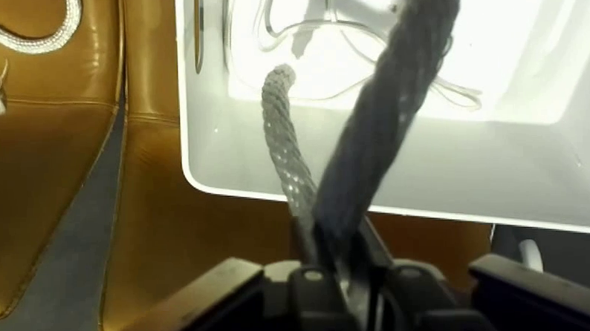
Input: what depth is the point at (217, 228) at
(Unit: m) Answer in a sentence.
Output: Looking through the camera, the point at (217, 228) is about 0.538 m away.
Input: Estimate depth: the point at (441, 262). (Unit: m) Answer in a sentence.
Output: The point at (441, 262) lies at roughly 0.539 m from the camera.
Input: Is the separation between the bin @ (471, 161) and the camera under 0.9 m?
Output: Yes.
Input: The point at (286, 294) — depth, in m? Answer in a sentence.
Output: The estimated depth of the point at (286, 294) from the camera is 0.128 m.
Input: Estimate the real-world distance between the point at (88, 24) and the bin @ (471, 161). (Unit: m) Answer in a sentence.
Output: The Euclidean distance from the point at (88, 24) to the bin @ (471, 161) measures 0.408 m.
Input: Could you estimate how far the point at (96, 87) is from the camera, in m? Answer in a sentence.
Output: From where the picture was taken, the point at (96, 87) is about 0.575 m away.
